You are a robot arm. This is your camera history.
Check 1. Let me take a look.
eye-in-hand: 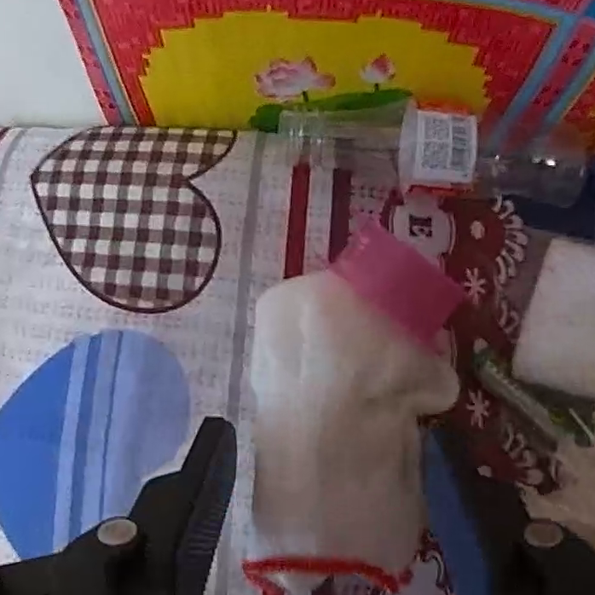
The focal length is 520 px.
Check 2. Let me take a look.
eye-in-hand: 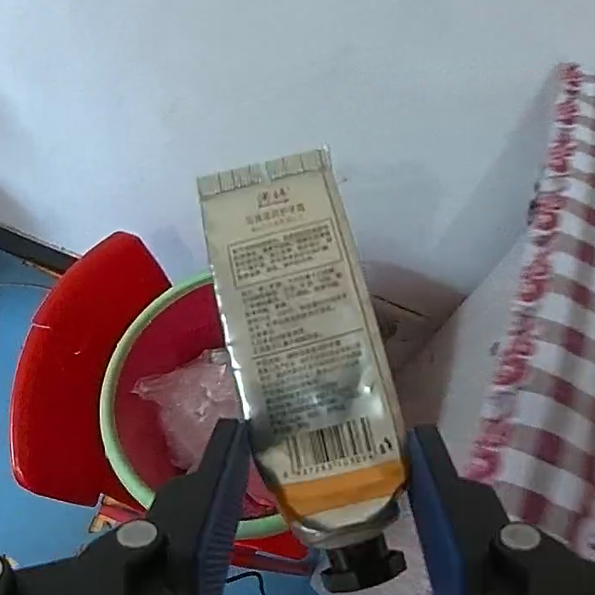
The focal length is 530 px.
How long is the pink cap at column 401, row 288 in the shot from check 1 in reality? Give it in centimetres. roughly 3.1 centimetres
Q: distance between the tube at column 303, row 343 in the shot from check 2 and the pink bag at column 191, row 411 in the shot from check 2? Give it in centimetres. roughly 40.2 centimetres
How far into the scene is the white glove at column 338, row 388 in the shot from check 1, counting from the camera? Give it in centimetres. roughly 11.0 centimetres
